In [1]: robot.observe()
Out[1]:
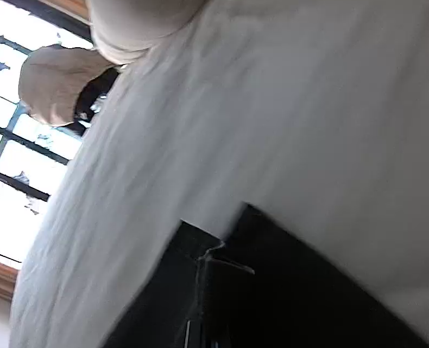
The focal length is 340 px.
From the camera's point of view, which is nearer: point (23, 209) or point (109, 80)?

point (109, 80)

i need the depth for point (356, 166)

approx. 0.19m

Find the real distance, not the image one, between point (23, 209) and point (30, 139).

approx. 0.72m

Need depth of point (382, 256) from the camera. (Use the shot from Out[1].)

approx. 0.15m

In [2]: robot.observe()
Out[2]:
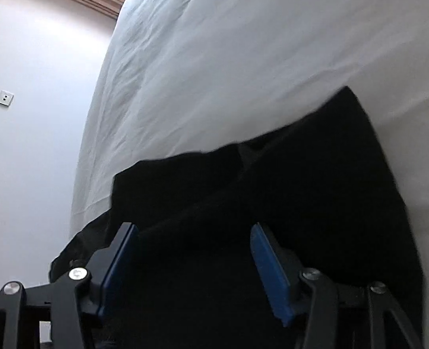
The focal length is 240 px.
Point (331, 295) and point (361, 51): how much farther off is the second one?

approx. 0.08m

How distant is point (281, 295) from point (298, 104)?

approx. 0.15m

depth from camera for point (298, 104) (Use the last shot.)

approx. 0.18m

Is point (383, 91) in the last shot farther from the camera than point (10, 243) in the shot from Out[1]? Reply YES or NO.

NO

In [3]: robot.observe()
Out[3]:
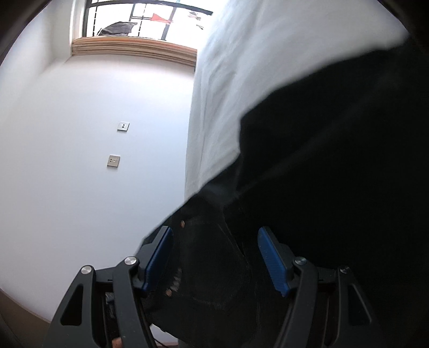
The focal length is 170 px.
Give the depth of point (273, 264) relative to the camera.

approx. 0.09m

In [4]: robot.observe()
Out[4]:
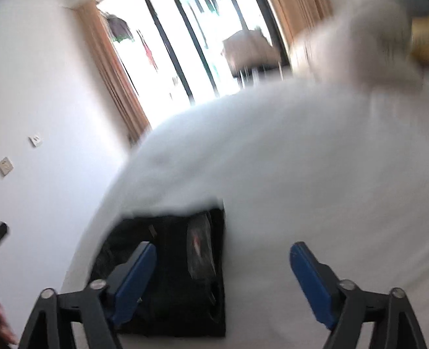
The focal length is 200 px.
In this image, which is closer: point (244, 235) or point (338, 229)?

point (338, 229)

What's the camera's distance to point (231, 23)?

approx. 2.73m

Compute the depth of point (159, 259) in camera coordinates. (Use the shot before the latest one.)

approx. 0.09m

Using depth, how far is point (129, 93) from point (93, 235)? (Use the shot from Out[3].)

approx. 1.56m

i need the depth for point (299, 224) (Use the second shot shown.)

approx. 0.13m

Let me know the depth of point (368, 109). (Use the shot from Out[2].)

approx. 0.14m

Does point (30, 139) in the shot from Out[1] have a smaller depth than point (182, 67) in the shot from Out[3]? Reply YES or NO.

NO

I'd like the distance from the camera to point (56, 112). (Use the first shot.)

approx. 2.13m

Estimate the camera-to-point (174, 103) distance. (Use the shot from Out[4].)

approx. 3.44m

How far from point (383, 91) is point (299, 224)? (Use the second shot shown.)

approx. 0.11m

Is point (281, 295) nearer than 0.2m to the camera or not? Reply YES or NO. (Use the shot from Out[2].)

YES

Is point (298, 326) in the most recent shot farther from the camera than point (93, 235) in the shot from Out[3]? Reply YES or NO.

NO

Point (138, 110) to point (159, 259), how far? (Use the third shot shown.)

approx. 1.82m

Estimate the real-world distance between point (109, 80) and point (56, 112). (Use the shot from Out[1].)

approx. 0.43m

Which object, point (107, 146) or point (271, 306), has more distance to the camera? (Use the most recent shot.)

point (107, 146)

